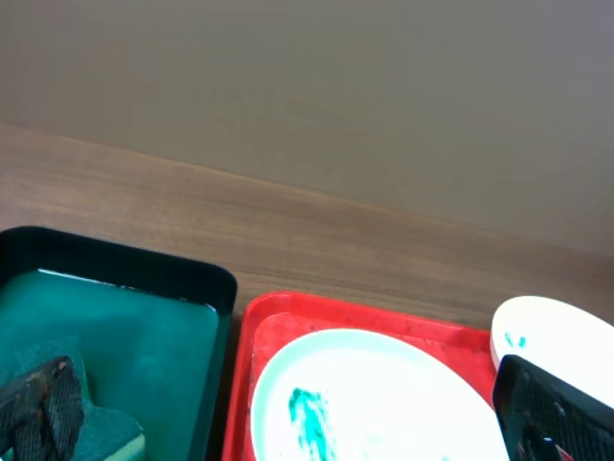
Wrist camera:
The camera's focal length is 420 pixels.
Depth comparison between the point at (287, 420) and the point at (383, 319): which is farther? the point at (383, 319)
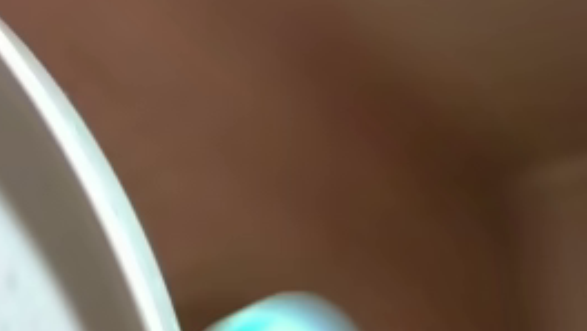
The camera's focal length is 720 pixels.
Depth comparison between the point at (241, 261) and the point at (365, 201): which is farther? the point at (365, 201)
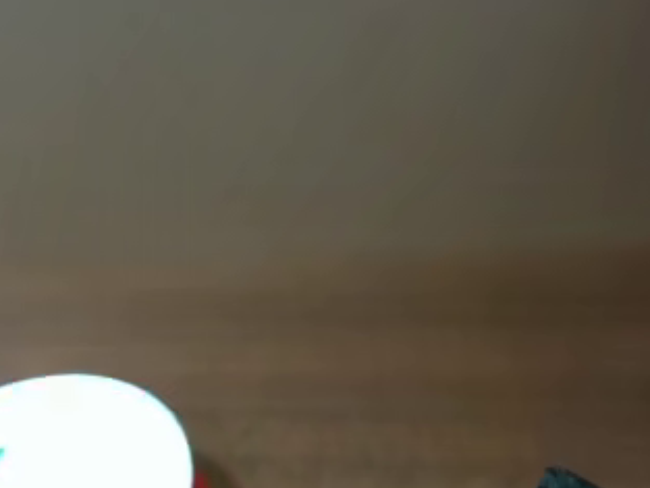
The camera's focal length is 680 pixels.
Depth comparison between the point at (522, 156) and the point at (640, 435): which is farther? the point at (522, 156)
